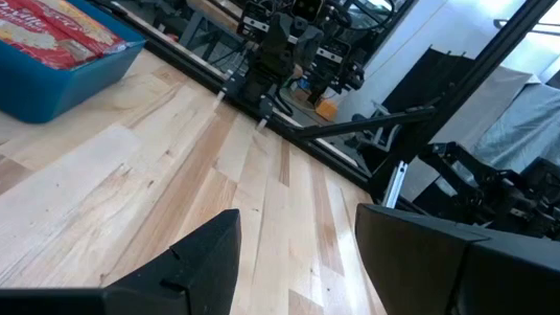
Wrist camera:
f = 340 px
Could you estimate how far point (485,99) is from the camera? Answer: Around 2.989 metres.
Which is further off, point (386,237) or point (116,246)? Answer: Point (116,246).
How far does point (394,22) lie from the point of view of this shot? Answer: Around 3.308 metres.
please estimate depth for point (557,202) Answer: Around 0.678 metres.
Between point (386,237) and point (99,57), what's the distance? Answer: Around 0.417 metres.
